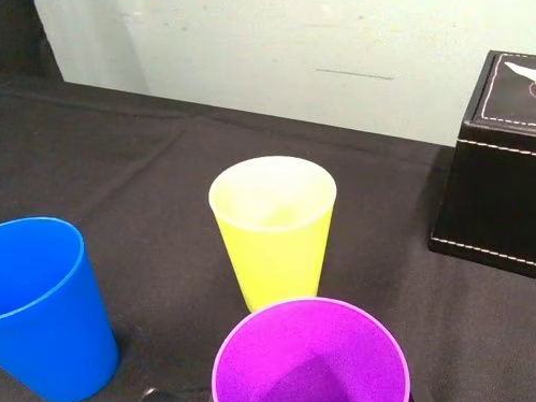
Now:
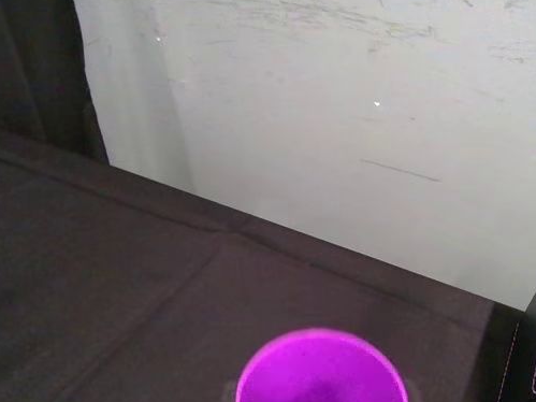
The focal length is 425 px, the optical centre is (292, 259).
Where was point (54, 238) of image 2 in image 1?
[25, 138]
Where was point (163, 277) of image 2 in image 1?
[135, 156]
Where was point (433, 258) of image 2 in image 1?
hidden
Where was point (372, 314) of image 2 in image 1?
[330, 162]
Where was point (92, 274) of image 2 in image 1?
[67, 160]
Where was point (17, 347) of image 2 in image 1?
[3, 215]
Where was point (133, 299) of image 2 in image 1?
[108, 173]
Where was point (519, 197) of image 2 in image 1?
[466, 82]
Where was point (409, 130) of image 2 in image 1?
[359, 30]
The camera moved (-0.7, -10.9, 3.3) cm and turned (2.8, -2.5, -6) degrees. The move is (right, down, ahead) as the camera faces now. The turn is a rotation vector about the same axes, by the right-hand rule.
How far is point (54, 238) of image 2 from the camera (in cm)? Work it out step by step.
In image 1: (25, 138)
Lens distortion: small
With the camera's turn undone = (25, 138) rotated by (-2.8, 2.5, 6) degrees = (66, 138)
Parallax in y = 138 − 238 = -100 px
Pixels from centre = 138 − 259 = -121 px
Depth = (focal length × move down − pixels from centre × move ahead) / parallax = (425 × (-10.9) − (-121) × 3.3) / (-100) = (-4632.5 − (-399.3)) / (-100) = -4233.2 / (-100) = 42.3 cm
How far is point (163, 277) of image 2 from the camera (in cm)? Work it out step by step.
In image 1: (135, 156)
Lens distortion: small
With the camera's turn undone = (135, 156) rotated by (-2.8, 2.5, 6) degrees = (168, 165)
Parallax in y = 165 − 277 = -112 px
Pixels from centre = 165 − 259 = -94 px
Depth = (focal length × move down − pixels from centre × move ahead) / parallax = (425 × (-10.9) − (-94) × 3.3) / (-112) = (-4632.5 − (-310.2)) / (-112) = -4322.3 / (-112) = 38.6 cm
